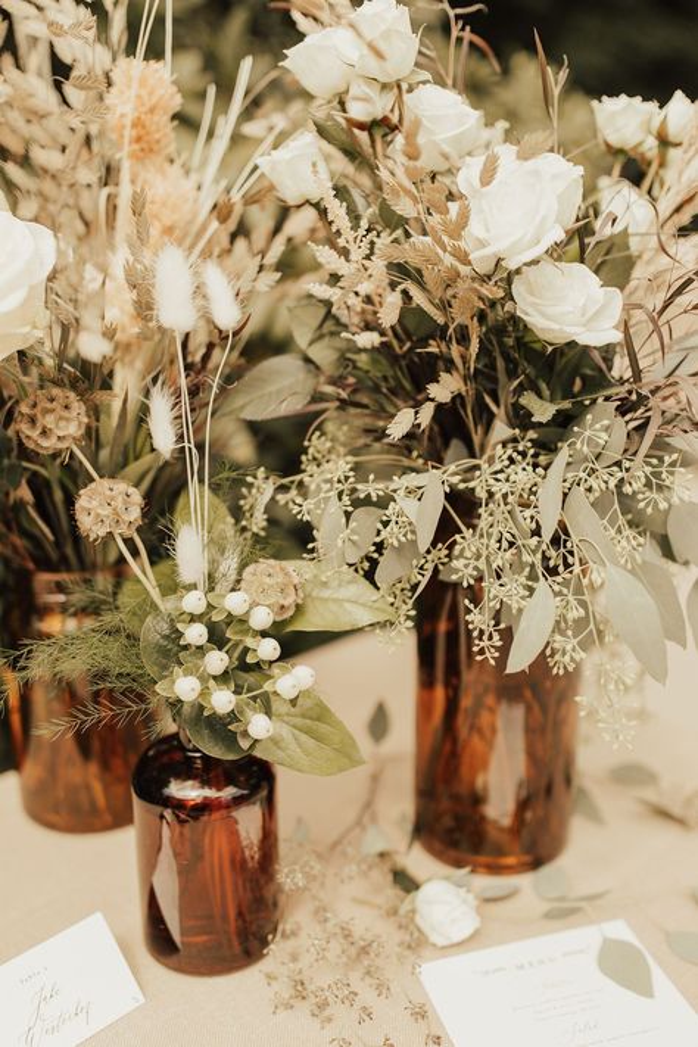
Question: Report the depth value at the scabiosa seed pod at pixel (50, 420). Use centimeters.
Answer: approx. 71.5 cm

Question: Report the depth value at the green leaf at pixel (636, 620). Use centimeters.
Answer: approx. 67.9 cm

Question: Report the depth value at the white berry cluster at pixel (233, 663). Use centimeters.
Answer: approx. 71.0 cm

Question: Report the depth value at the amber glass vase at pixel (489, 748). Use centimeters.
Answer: approx. 82.9 cm

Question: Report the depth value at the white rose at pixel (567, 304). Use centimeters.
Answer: approx. 67.7 cm

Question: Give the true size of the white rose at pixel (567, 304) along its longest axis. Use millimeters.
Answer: approx. 52 mm

